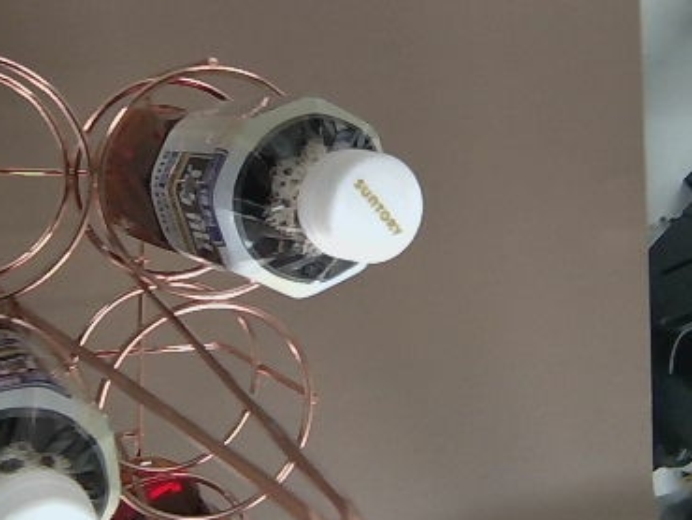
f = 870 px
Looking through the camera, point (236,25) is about 52.2 cm away.
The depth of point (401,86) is 56.4 cm.
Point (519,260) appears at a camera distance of 60.5 cm.
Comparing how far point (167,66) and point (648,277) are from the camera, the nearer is point (167,66).
